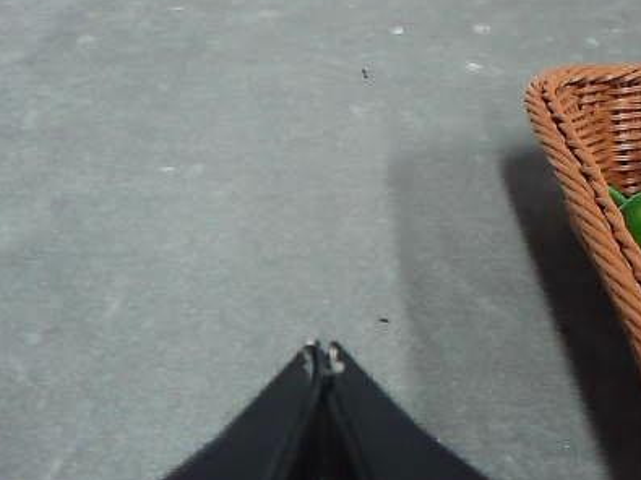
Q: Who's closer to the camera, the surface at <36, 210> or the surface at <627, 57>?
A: The surface at <36, 210>.
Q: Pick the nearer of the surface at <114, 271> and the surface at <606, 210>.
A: The surface at <606, 210>.
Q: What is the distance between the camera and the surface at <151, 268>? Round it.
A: 33 cm.
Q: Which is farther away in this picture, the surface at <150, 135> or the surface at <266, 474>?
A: The surface at <150, 135>.
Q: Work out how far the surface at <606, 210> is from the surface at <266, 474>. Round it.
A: 20 cm.
